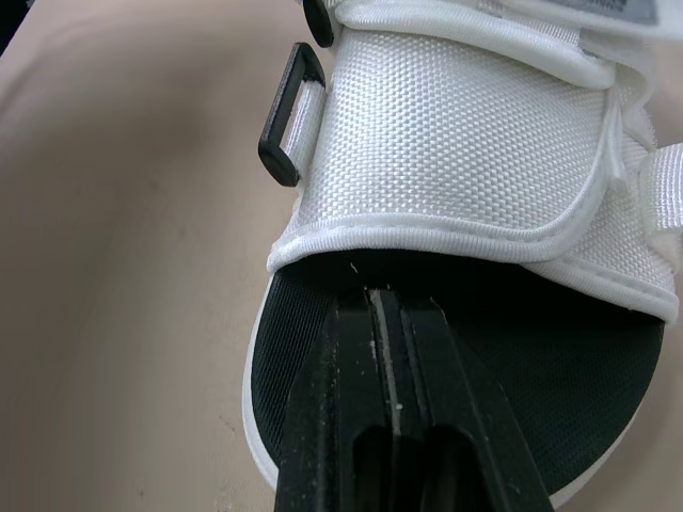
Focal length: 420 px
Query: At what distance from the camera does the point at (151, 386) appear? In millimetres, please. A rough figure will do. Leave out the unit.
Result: 133
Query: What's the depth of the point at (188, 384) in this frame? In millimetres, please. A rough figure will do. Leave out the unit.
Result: 134
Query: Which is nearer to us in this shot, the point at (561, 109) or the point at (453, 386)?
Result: point at (453, 386)
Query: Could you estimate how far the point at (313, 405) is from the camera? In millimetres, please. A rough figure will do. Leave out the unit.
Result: 61
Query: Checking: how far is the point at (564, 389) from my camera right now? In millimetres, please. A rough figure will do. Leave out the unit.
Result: 94
